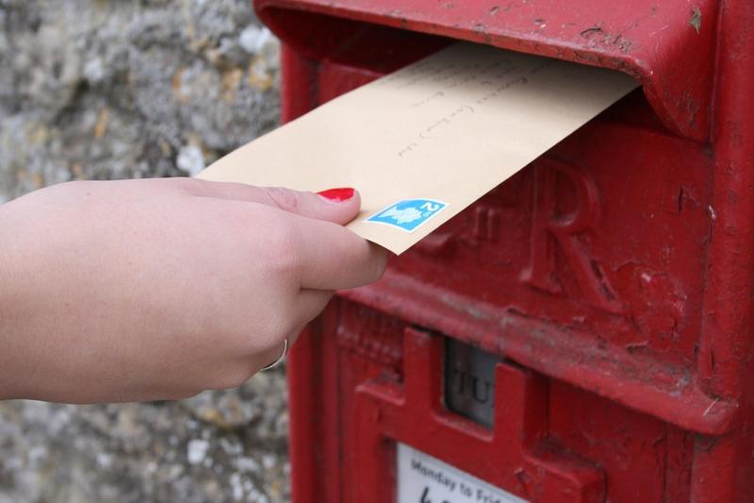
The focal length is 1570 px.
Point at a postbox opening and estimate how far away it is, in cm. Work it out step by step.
Position in the image: (392, 53)
Edge pixels: (265, 19), (666, 129)
Size in pixels = √((666 − 265)² + (129 − 19)²) = 416 px
Physical size ≈ 17.9 cm
Depth = focal length × physical size ÷ size in pixels = 1570 × 17.9 ÷ 416 = 67.6 cm
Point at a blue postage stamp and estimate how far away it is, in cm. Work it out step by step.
Position in the image: (408, 213)
Edge pixels: (367, 221), (447, 206)
Size in pixels = √((447 − 367)² + (221 − 206)²) = 81 px
Physical size ≈ 2.8 cm
Depth = focal length × physical size ÷ size in pixels = 1570 × 2.8 ÷ 81 = 54.3 cm
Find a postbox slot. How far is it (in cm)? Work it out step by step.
Position in the image: (469, 381)
Edge pixels: (458, 341), (480, 424)
Size in pixels = √((480 − 458)² + (424 − 341)²) = 86 px
Physical size ≈ 3.6 cm
Depth = focal length × physical size ÷ size in pixels = 1570 × 3.6 ÷ 86 = 65.7 cm
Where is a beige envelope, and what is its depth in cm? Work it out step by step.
Position in the image: (429, 134)
Edge pixels: (199, 176), (632, 81)
Size in pixels = √((632 − 199)² + (176 − 81)²) = 443 px
Physical size ≈ 16.6 cm
Depth = focal length × physical size ÷ size in pixels = 1570 × 16.6 ÷ 443 = 58.8 cm
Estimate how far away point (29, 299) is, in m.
0.53
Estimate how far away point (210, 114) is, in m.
0.90
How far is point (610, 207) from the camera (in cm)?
57.9
